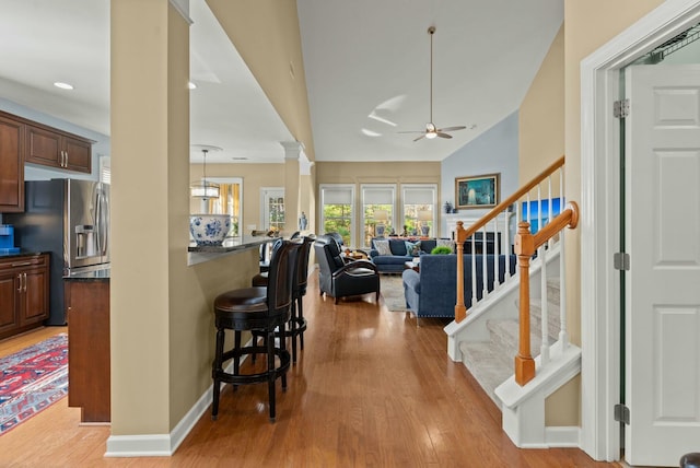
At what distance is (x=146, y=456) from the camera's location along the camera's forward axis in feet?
6.26

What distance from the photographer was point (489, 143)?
855 cm

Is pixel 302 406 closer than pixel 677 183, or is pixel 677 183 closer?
pixel 677 183

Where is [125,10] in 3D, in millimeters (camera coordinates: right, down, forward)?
(-1178, -1172, 1924)

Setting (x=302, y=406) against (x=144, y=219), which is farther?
(x=302, y=406)

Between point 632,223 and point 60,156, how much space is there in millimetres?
5780

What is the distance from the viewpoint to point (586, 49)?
1920 millimetres

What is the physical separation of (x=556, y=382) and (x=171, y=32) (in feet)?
9.21

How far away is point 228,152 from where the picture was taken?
7.18 m

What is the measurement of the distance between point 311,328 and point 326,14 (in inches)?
182

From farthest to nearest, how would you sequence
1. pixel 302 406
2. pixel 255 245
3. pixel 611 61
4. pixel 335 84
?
pixel 335 84
pixel 255 245
pixel 302 406
pixel 611 61

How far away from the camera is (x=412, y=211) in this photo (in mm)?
10344

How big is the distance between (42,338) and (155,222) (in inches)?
122

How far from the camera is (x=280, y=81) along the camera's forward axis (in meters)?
4.70

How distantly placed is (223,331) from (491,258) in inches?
121

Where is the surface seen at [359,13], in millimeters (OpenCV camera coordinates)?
(138, -3282, 5469)

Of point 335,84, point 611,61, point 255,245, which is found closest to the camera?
point 611,61

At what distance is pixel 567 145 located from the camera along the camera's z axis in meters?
2.09

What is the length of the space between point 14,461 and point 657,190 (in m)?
3.46

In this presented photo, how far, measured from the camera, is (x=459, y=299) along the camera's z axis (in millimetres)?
3350

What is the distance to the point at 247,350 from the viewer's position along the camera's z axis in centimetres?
268

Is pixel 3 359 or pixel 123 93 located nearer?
pixel 123 93

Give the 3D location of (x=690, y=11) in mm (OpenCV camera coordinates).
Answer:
(1260, -823, 1358)
